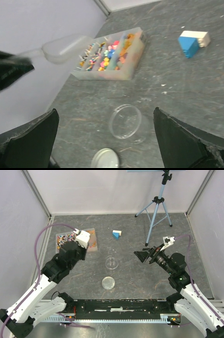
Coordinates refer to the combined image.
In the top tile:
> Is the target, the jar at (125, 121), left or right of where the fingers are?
Right for the jar at (125, 121).
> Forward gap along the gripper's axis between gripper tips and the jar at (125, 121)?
14.5 centimeters more.
